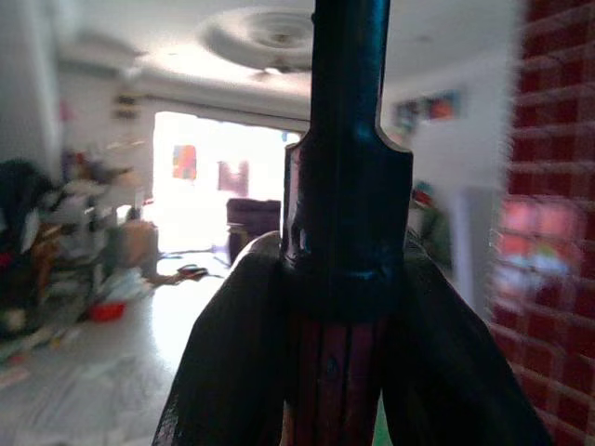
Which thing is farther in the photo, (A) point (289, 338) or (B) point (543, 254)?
(B) point (543, 254)

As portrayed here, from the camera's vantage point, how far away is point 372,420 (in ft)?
0.24

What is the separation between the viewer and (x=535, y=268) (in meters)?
0.57

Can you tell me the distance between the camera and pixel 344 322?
0.07 metres

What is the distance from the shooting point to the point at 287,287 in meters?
0.07

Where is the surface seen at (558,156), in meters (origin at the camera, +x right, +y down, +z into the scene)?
(0.360, -0.094, 0.526)

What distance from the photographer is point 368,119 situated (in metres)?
0.06

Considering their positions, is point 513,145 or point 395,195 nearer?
point 395,195

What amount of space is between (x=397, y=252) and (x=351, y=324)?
1.5cm

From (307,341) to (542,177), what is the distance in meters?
0.60

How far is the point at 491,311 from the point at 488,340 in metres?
0.66

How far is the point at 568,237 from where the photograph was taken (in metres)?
0.53

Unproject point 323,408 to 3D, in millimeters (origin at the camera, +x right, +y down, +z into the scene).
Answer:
(4, 35, 71)

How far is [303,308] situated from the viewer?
67 millimetres

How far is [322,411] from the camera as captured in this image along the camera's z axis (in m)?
0.07

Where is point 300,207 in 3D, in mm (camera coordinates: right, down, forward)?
(0, -3, 64)

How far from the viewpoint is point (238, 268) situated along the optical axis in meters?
0.07

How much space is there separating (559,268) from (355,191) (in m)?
0.61

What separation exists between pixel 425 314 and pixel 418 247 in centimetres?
1.6

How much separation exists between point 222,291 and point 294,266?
0.01 m

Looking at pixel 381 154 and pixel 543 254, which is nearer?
pixel 381 154
